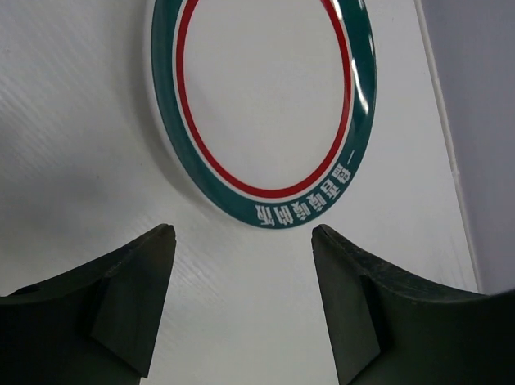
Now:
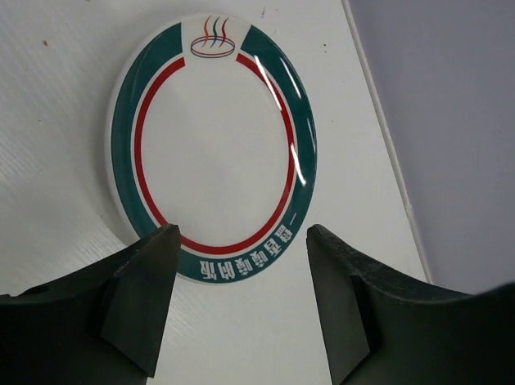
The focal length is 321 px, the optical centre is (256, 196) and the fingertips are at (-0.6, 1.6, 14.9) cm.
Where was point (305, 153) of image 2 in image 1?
[366, 67]
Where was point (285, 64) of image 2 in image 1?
out of view
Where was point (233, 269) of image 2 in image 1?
[291, 213]
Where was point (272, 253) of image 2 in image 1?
[330, 196]
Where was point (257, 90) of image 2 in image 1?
out of view
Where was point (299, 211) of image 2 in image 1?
[357, 148]
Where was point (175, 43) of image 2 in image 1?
out of view
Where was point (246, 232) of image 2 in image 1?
[302, 173]
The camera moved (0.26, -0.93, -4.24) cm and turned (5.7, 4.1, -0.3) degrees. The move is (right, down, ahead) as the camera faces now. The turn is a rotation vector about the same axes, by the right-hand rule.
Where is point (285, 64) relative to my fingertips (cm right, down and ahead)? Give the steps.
Same point in image 1: out of view, so can't triangulate
Depth by eye ≈ 28.3 cm
Right of the camera = (x - centre x) × depth / focal length = (285 - 256) × 28.3 / 321 = 2.6 cm
Down from the camera = (y - centre y) × depth / focal length = (64 - 196) × 28.3 / 321 = -11.6 cm
From the fingertips = (right, down, depth) - fingertips = (2.6, -11.6, 28.3) - (-0.6, 1.6, 14.9) = (3.2, -13.2, 13.4) cm
Would closing now pinch that exact spot? no
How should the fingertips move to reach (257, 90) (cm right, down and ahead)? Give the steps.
Same point in image 1: out of view, so can't triangulate
Depth by eye ≈ 27.0 cm
Right of the camera = (x - centre x) × depth / focal length = (257 - 256) × 27.0 / 321 = 0.1 cm
Down from the camera = (y - centre y) × depth / focal length = (90 - 196) × 27.0 / 321 = -8.9 cm
From the fingertips = (right, down, depth) - fingertips = (0.1, -8.9, 27.0) - (-0.6, 1.6, 14.9) = (0.7, -10.5, 12.1) cm
Would closing now pinch that exact spot? no
